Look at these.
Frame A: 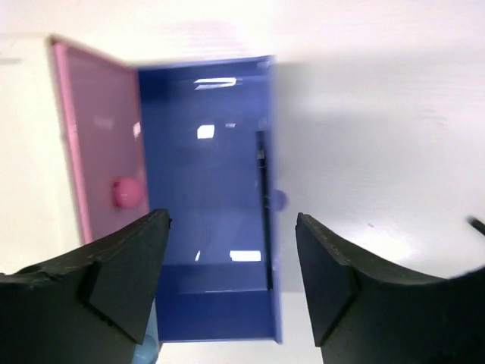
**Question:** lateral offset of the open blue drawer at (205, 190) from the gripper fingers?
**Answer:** left 3.2 centimeters

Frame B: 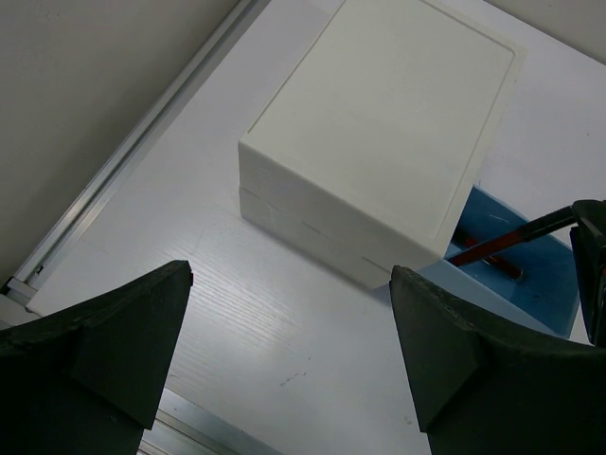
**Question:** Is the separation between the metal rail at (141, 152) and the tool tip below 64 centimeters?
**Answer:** yes

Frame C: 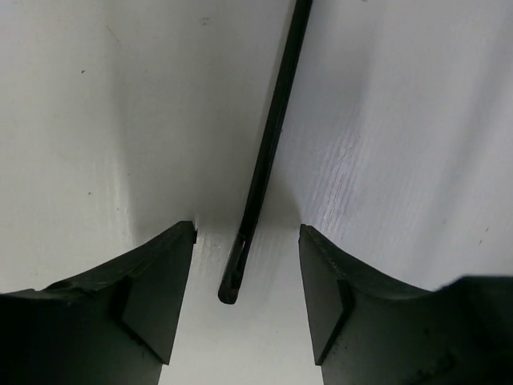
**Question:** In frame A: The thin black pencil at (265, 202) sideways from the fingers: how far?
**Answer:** right 2.8 centimeters

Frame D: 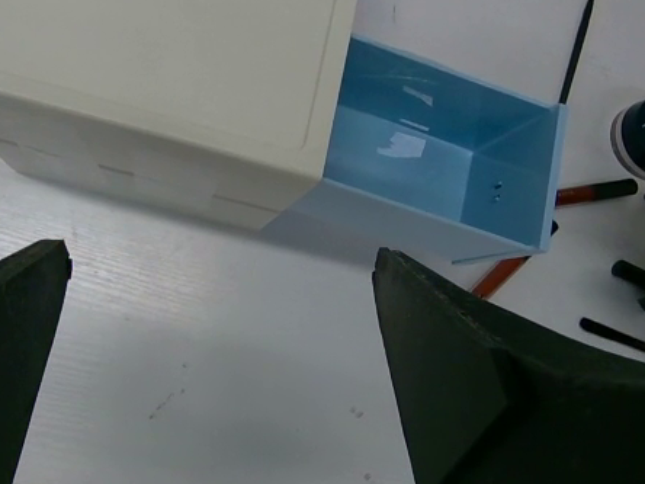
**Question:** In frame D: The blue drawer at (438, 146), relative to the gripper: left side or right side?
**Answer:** right

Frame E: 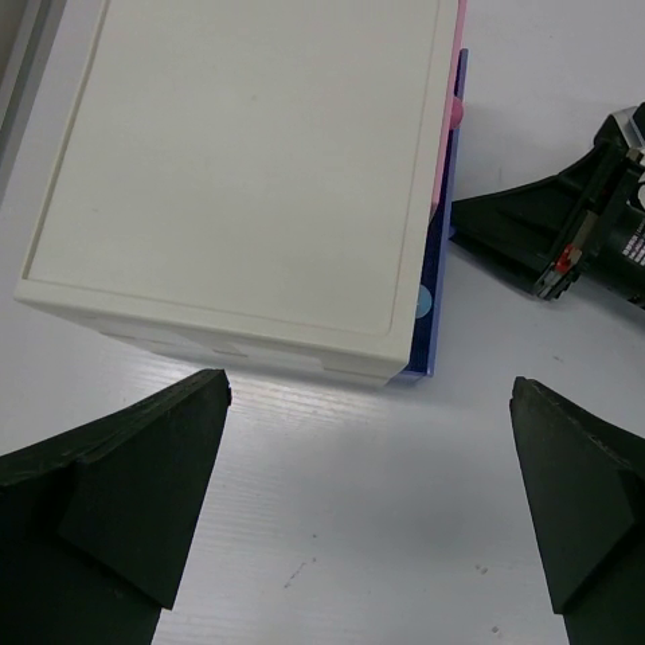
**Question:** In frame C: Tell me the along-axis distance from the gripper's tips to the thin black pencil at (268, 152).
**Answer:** 2.1 centimeters

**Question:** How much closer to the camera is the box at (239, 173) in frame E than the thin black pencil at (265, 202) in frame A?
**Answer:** 6.3 centimeters

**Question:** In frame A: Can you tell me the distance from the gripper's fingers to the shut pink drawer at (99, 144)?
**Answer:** 8.1 centimeters

